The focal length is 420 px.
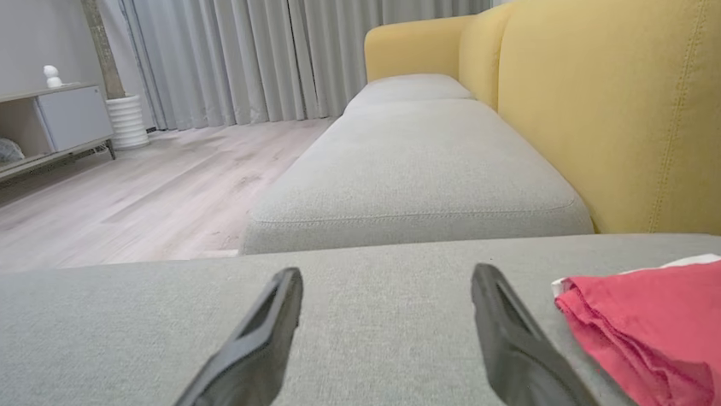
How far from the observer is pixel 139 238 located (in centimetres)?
156.9

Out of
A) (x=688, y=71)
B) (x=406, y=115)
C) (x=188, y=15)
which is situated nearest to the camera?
(x=688, y=71)

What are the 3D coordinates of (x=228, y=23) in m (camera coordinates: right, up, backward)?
(-1.061, 1.439, -3.608)

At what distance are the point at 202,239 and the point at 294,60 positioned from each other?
2512 millimetres

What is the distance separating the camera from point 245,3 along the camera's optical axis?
354.7 centimetres

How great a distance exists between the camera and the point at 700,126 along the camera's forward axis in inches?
18.95

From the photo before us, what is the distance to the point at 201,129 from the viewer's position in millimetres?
3753

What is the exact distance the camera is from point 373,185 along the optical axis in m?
0.702

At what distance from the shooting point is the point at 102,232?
5.395ft

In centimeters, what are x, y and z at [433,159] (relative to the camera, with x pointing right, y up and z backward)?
(13.4, 7.8, -77.6)

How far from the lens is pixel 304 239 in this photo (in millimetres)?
655

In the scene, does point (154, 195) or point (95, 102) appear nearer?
point (154, 195)

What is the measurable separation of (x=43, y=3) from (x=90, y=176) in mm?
1261

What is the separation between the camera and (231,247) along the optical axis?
1.394m

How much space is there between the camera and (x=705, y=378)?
0.173 metres

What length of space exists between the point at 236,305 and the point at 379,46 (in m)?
2.813

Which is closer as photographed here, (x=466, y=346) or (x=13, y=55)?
(x=466, y=346)

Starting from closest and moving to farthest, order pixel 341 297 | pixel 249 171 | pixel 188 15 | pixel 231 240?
pixel 341 297 < pixel 231 240 < pixel 249 171 < pixel 188 15

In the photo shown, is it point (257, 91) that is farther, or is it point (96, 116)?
point (257, 91)

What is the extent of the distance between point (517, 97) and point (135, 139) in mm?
2873

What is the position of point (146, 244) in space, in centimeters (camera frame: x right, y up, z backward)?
(-74.7, -14.6, -150.0)

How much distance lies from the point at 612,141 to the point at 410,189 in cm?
30.5

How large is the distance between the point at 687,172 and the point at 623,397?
0.412m
